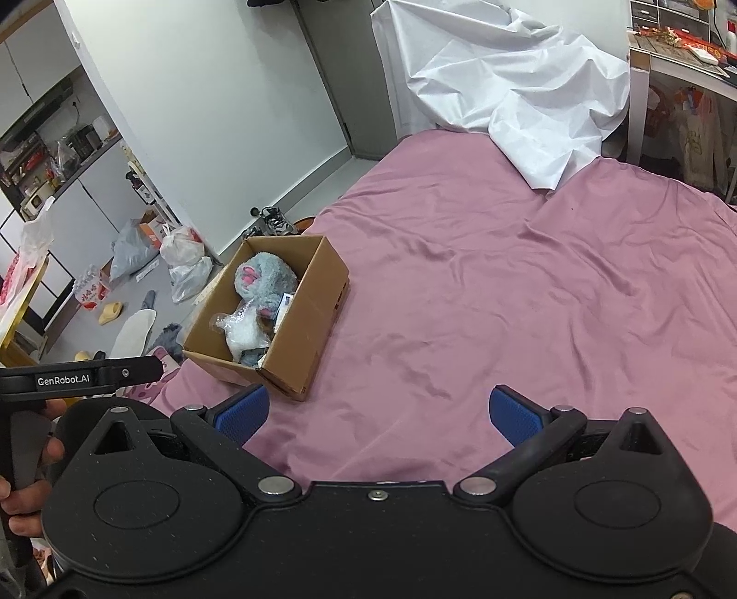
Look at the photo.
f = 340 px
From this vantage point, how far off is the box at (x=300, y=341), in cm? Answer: Its depth is about 38.5 cm.
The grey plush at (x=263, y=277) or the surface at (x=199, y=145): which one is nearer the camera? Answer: The grey plush at (x=263, y=277), it seems.
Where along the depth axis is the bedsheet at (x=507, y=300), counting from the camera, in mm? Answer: Roughly 387 mm from the viewpoint.
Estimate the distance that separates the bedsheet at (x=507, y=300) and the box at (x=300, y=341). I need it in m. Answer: Best guess: 0.246 m.
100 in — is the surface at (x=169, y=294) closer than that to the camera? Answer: yes
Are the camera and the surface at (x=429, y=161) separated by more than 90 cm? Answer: no
